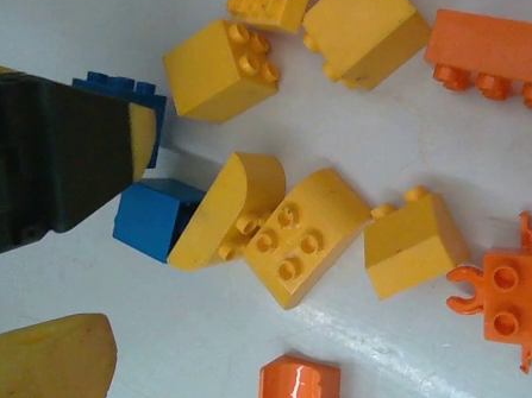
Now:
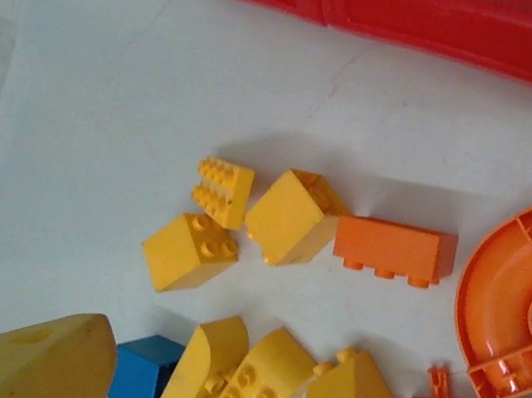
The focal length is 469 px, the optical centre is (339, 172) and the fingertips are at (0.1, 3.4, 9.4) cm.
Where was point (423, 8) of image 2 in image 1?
out of view
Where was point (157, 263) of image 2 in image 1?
[182, 80]
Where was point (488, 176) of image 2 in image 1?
out of view
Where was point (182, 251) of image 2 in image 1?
[216, 65]
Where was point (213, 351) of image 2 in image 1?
[250, 183]
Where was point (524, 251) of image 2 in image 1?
out of view
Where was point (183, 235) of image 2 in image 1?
[219, 44]
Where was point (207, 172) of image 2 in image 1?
out of view
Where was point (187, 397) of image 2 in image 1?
[214, 236]
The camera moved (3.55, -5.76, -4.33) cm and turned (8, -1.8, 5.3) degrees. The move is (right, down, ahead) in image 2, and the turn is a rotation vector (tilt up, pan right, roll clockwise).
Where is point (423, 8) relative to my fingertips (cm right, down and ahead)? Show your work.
Same point in image 1: out of view, so can't triangulate
Estimated depth ~ 19.3 cm
Right of the camera = (x - centre x) * depth / focal length = (423 - 339) * 19.3 / 469 = 3.5 cm
Down from the camera = (y - centre y) * depth / focal length = (8 - 172) * 19.3 / 469 = -6.7 cm
Offset = (right, down, depth) - fingertips = (3.5, -6.7, 19.3) - (0.1, 3.4, 9.4) = (3.4, -10.1, 9.9) cm
If I closed now, would that point be between the fingertips? no
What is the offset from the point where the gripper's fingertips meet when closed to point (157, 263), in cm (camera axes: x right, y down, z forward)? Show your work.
Same point in image 1: (182, 80)
Lens distortion: small
With the camera's turn undone = (182, 80) rotated by (-8, 1.8, -5.3) degrees = (196, 161)
Disparity in y = 161 - 263 = -102 px
Pixels from centre = 161 - 172 = -11 px
Depth = (focal length * move down - pixels from centre * move ahead) / disparity = (469 * (-5.76) - (-11) * (-4.33)) / (-102) = (-2701.44 - 47.63) / (-102) = -2749.07 / (-102) = 27.0 cm
Right of the camera = (x - centre x) * depth / focal length = (157 - 339) * 27.0 / 469 = -10.5 cm
Down from the camera = (y - centre y) * depth / focal length = (263 - 172) * 27.0 / 469 = 5.2 cm
Offset = (right, down, depth) - fingertips = (-10.5, 5.2, 27.0) - (0.1, 3.4, 9.4) = (-10.6, 1.8, 17.6) cm
If I closed now, would that point be between the fingertips? no
